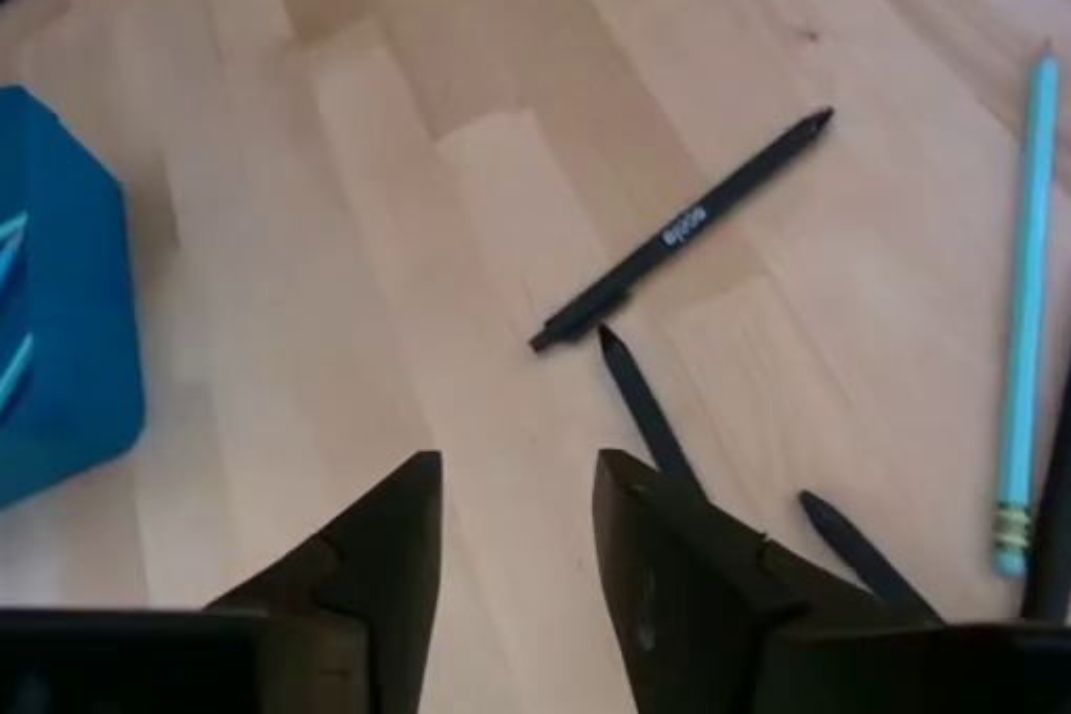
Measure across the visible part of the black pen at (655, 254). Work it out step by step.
True span: about 14.4 cm
Edges: (534, 352), (833, 113)
Apparent span = sqrt((833 - 534)^2 + (352 - 113)^2) = 383 px
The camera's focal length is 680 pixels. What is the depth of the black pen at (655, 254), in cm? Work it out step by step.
Distance = focal length * true span / apparent span = 680 * 14.4 / 383 = 25.6 cm
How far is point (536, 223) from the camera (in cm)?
28.7
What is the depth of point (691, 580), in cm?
7.1
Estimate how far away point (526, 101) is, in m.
0.309
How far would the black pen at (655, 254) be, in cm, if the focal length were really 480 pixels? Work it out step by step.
Distance = focal length * true span / apparent span = 480 * 14.4 / 383 = 18.0 cm
